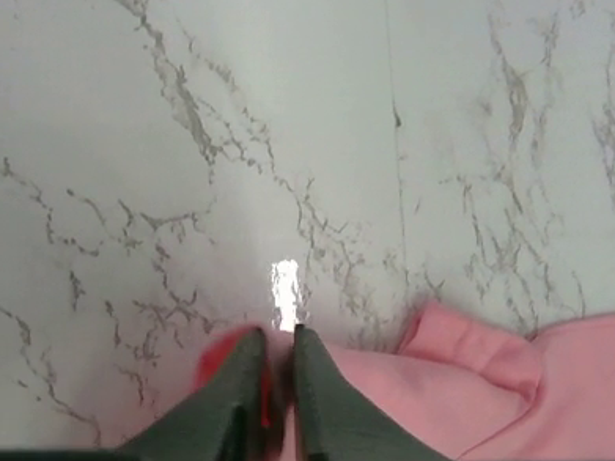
Going straight from pixel (310, 8) to the pink cloth at (431, 387) covers 13.1 centimetres.
The distance separating pixel (21, 77) and pixel (293, 66) is roughly 8.1 centimetres.
The camera sees the pink cloth at (431, 387) at a depth of 21.1 centimetres.
A straight line from pixel (310, 112) to pixel (110, 203) would be 7.1 centimetres long.
